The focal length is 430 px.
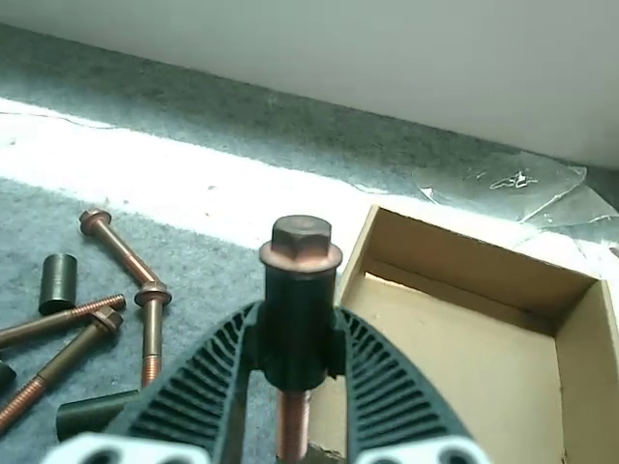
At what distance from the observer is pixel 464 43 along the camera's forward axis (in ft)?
1.320

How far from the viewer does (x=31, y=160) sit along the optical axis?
1.097ft

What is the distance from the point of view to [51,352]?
0.770 ft

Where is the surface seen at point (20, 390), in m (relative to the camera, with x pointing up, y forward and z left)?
(-0.077, 0.213, 0.147)

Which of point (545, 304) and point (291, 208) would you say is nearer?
point (545, 304)

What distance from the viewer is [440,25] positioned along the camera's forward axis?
1.300 feet

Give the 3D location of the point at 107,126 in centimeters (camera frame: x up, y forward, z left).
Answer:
(9.2, 37.9, 18.4)

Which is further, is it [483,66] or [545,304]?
[483,66]

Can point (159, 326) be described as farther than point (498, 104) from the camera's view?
No

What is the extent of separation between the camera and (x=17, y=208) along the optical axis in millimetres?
300

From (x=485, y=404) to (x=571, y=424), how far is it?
0.153 ft

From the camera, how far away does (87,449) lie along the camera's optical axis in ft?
0.224

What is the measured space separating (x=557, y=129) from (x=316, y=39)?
0.844ft

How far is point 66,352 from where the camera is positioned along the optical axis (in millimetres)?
227

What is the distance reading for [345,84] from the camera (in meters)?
0.452

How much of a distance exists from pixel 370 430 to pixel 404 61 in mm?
406

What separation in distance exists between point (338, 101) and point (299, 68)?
0.174ft
